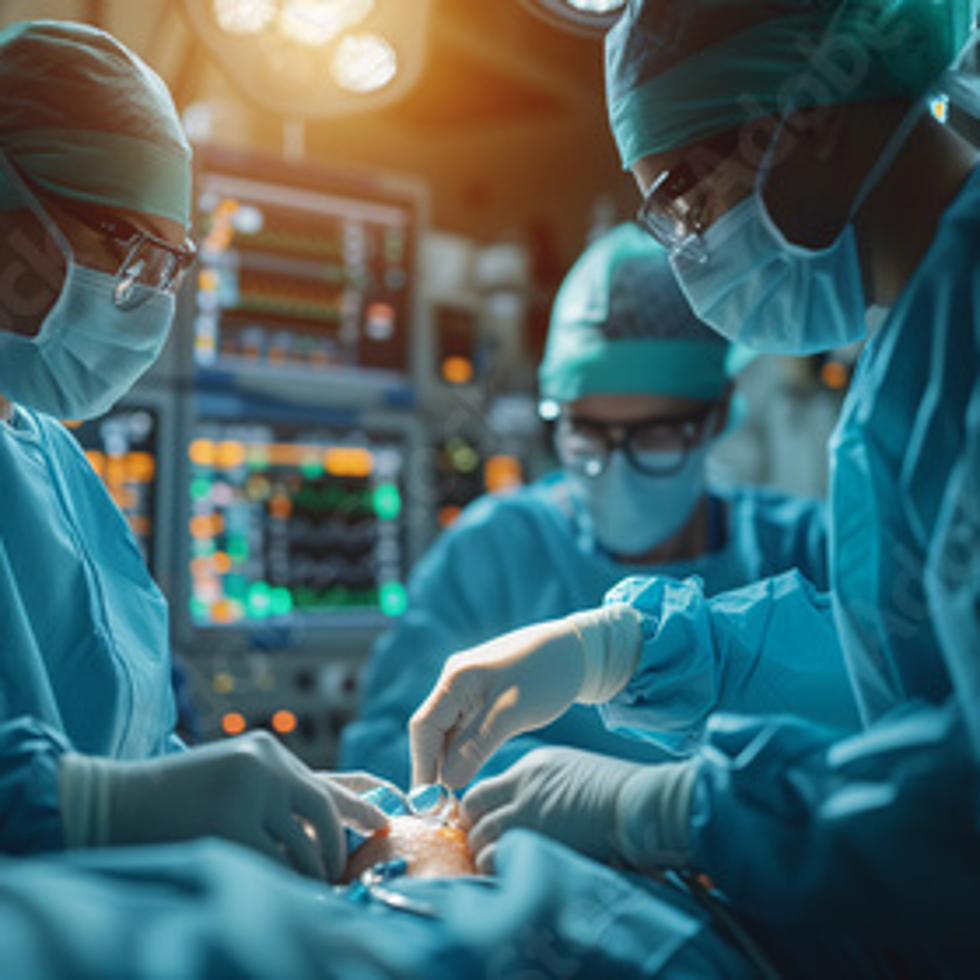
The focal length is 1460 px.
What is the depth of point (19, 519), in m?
1.083
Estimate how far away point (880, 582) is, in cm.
91.5
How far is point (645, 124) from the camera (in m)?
1.044
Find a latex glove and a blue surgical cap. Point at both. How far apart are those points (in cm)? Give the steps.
Latex glove: at (215, 803), depth: about 89.9 cm
Blue surgical cap: at (33, 124), depth: about 108.1 cm
Difference across the image: about 49.0 cm
Depth difference = 108.1 - 89.9 = 18.2 cm
Distance = sqrt(difference across the image^2 + depth difference^2) = sqrt(49.0^2 + 18.2^2) = 52.3 cm
